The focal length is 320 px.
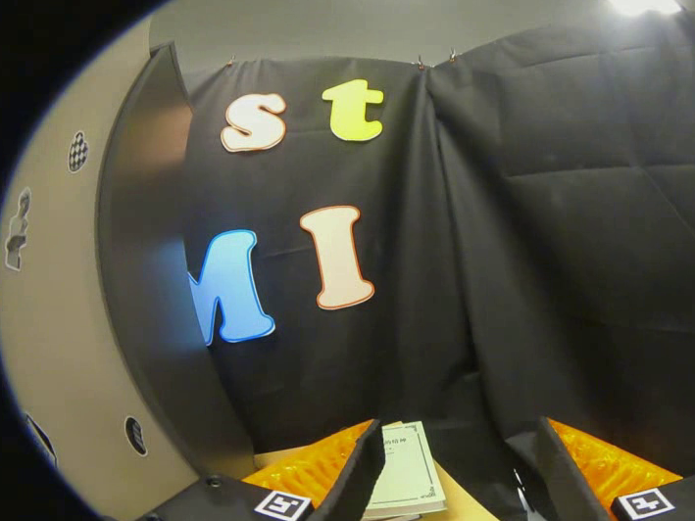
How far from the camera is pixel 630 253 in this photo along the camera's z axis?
1.447 feet

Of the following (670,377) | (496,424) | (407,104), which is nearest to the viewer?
(670,377)

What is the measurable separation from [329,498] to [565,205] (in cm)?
74.2

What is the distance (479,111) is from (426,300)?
0.668 m

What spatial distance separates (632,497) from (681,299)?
2.052 ft

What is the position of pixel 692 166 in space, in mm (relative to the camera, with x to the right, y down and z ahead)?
(617, -252, 301)

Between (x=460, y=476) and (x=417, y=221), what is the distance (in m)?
0.993

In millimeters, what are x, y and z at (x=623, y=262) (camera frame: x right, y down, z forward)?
(547, -12, 454)

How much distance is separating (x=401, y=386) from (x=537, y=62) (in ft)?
3.916

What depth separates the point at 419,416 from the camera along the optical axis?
861 millimetres

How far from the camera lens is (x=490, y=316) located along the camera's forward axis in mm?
732

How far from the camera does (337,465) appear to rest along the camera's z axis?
0.327 feet

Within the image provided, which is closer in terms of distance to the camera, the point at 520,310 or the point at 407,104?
the point at 520,310

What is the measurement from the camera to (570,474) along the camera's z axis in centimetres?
6.3

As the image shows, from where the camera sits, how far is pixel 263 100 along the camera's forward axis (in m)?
0.835

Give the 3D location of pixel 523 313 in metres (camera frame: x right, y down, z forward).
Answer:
(0.429, 0.147, 0.672)

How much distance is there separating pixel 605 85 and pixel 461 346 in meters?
0.906

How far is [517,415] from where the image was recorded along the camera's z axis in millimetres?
661

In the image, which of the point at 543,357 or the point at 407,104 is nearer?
the point at 543,357

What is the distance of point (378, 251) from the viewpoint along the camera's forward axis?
0.904 meters

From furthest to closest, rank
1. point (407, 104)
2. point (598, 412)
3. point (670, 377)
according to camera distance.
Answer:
point (407, 104)
point (598, 412)
point (670, 377)

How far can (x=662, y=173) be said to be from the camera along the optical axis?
1.201 feet

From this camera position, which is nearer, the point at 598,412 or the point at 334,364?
the point at 598,412
